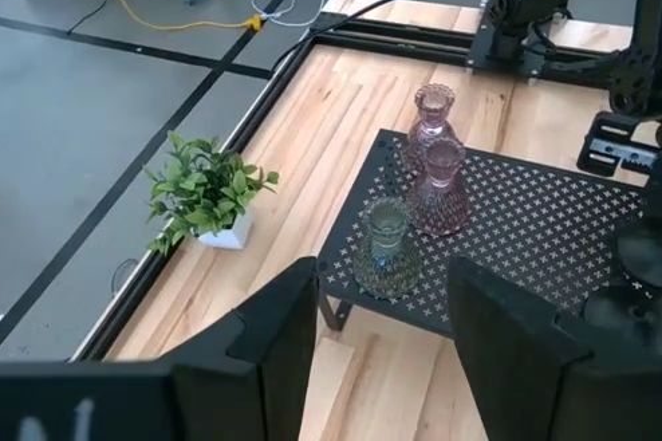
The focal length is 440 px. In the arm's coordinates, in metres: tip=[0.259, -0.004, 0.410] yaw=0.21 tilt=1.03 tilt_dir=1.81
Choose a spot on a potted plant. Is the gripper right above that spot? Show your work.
Potted plant: pixel (205, 188)
Going straight down, the gripper lands: below the image
Gap right in the image ≈ -0.194 m
Gap up in the image ≈ 0.284 m
Image right, in the arm's axes = (cos(yaw), sin(yaw)) = (cos(0.21), sin(0.21)) = (0.978, 0.208)
Image up, in the arm's axes = (-sin(yaw), cos(yaw)) = (-0.208, 0.978)
Move = gap right × image right + gap up × image up = -0.194 × (0.978, 0.208) + 0.284 × (-0.208, 0.978) = (-0.249, 0.237) m
Target = tip + move = (0.259, -0.004) + (-0.249, 0.237) = (0.010, 0.233) m
Length of the move = √((-0.249)² + 0.237²) = 0.344 m
Lined up (within 0.02 m)? 0.344 ≥ 0.02, so no
